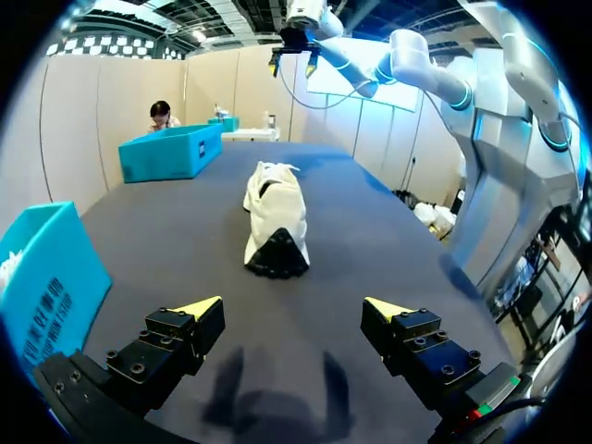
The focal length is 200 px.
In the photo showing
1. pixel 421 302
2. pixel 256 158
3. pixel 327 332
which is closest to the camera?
pixel 327 332

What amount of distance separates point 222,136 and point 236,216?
1742 mm

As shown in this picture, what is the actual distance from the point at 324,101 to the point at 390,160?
1.114 m

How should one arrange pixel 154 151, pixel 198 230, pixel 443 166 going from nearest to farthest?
1. pixel 198 230
2. pixel 154 151
3. pixel 443 166

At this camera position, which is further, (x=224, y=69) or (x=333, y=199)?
(x=224, y=69)

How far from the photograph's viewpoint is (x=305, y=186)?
0.537 m

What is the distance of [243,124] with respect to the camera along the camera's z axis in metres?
2.221

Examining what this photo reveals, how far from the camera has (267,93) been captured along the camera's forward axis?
197.7 centimetres

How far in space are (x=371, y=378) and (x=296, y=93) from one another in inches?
98.16

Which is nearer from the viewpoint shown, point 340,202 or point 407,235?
point 407,235

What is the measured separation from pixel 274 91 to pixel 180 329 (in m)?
2.537

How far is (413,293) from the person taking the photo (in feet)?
0.811

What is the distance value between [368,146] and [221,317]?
2.484 meters

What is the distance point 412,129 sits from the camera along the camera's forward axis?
6.308 feet

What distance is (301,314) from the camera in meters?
0.214

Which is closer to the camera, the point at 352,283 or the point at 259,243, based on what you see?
the point at 259,243

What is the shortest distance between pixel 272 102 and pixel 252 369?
2514 mm

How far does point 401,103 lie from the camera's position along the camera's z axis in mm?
1262

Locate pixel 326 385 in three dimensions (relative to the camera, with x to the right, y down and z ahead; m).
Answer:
(0.031, 0.155, 0.143)

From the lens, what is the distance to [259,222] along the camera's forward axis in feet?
0.766

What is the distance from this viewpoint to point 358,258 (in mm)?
307

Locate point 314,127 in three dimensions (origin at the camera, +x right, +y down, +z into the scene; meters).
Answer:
(0.251, -1.194, 2.129)

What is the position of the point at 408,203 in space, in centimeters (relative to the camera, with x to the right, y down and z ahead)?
(144.1, -29.7, 215.7)
